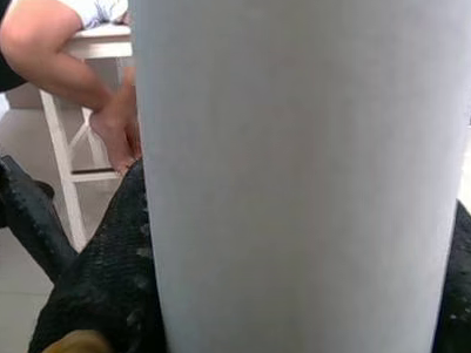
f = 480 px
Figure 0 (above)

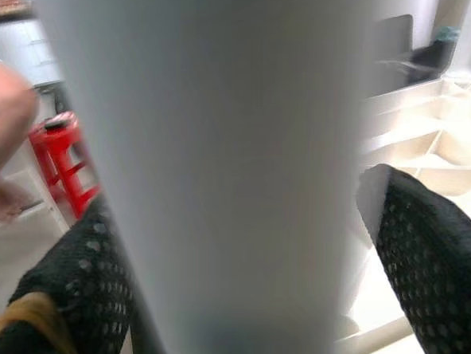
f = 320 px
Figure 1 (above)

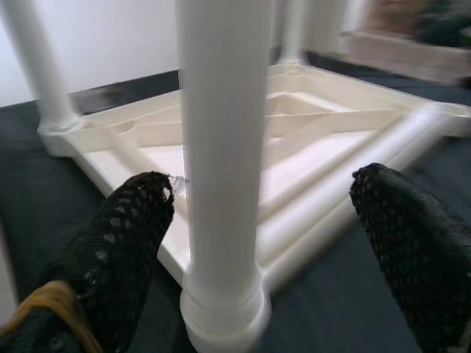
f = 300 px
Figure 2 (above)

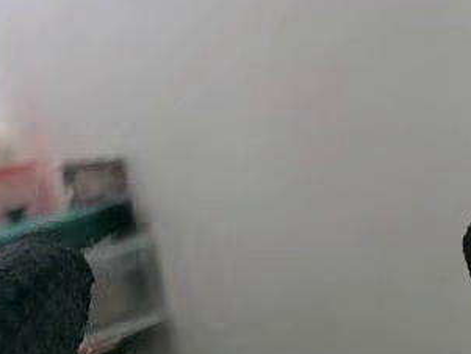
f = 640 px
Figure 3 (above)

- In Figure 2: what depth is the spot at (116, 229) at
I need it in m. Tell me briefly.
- About 0.067 m.
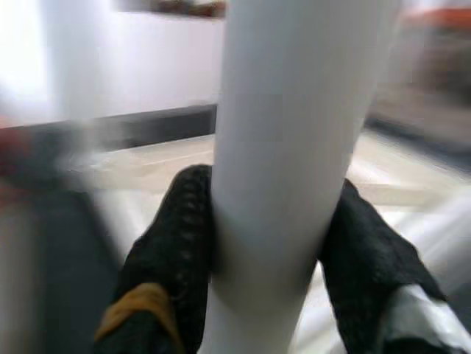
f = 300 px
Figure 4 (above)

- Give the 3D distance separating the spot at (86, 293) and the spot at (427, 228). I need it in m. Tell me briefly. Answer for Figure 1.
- Estimated: 0.067 m.
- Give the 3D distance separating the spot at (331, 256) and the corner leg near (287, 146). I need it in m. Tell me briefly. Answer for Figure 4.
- Roughly 0.032 m.
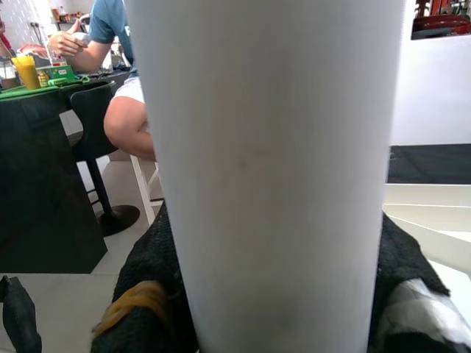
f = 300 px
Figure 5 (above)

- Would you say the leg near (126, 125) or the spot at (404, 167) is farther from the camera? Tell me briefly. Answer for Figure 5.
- That would be the leg near (126, 125).
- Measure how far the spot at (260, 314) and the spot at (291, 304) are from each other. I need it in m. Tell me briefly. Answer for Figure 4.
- Approximately 0.009 m.
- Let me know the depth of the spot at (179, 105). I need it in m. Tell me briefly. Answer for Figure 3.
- About 0.939 m from the camera.
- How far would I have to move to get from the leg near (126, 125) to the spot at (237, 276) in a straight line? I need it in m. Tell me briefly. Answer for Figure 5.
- The distance is about 0.889 m.
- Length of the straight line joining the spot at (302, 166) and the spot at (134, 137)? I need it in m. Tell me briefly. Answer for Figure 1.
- approx 0.031 m
